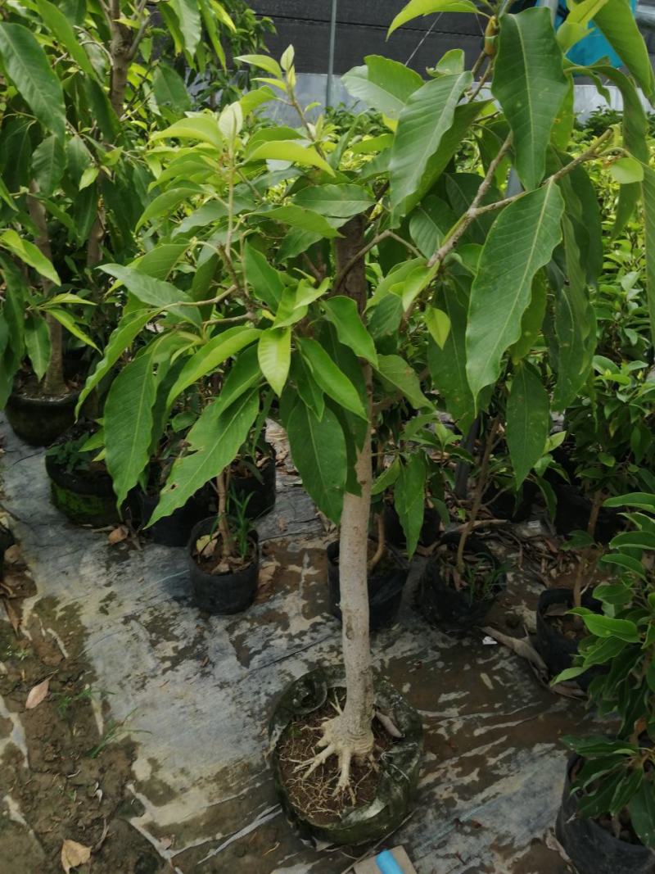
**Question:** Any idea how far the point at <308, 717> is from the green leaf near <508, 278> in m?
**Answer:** 1.04 meters

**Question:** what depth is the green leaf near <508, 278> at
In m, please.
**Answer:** 0.87 meters

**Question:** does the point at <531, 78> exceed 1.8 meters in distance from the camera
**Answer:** no

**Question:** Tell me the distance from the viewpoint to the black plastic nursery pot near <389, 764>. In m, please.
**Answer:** 1.54 meters

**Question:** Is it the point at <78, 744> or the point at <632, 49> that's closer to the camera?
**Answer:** the point at <632, 49>

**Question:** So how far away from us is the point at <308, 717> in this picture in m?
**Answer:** 1.64 meters

